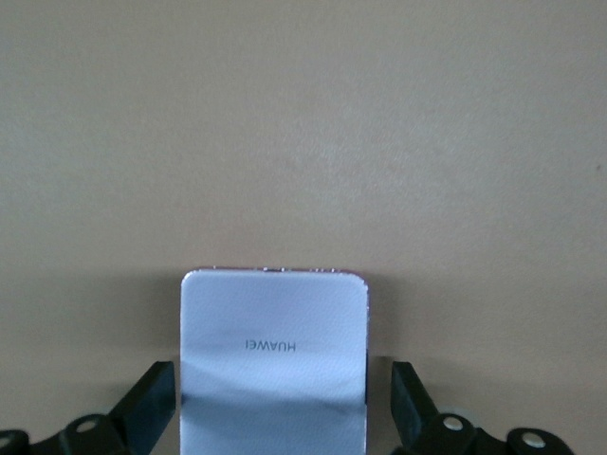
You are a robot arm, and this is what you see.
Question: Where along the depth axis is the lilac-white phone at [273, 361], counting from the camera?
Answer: 5.6 in

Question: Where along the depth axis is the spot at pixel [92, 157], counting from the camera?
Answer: 6.2 in

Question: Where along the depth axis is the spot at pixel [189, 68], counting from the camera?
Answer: 6.2 in

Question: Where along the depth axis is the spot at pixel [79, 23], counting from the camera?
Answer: 6.2 in

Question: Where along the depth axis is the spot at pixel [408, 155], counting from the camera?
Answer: 6.1 in

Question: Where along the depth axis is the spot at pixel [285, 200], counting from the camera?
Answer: 6.2 in

